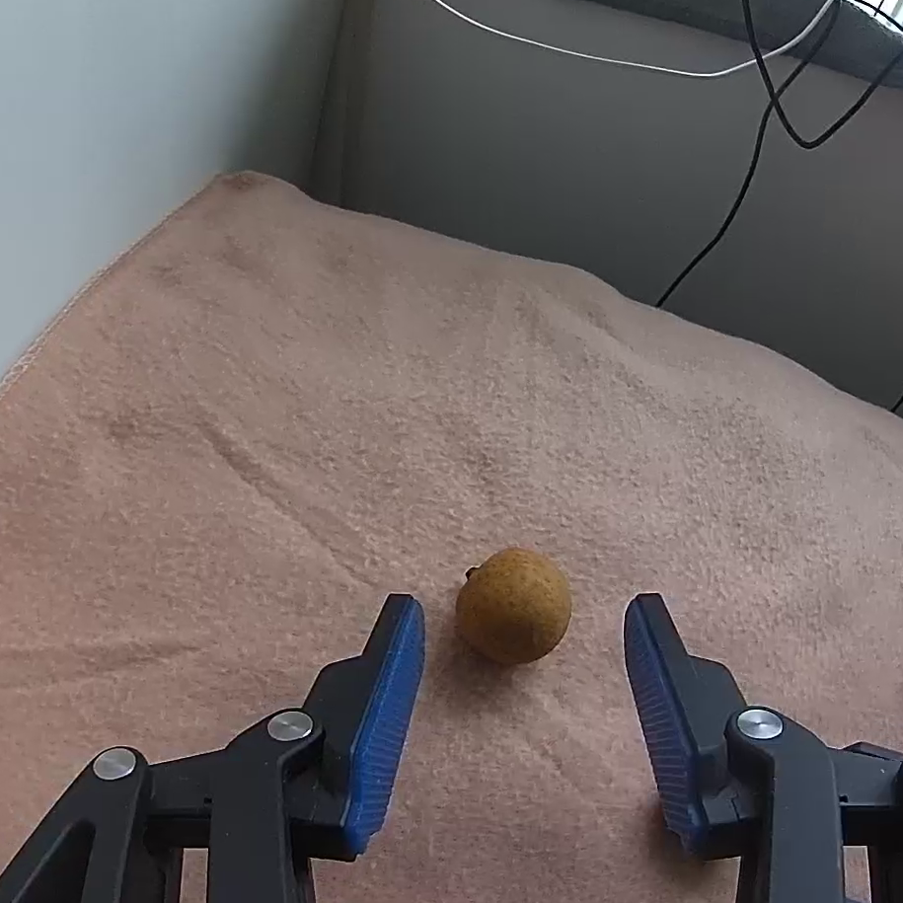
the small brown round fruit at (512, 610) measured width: 26 mm.
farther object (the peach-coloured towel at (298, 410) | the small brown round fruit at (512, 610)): The peach-coloured towel.
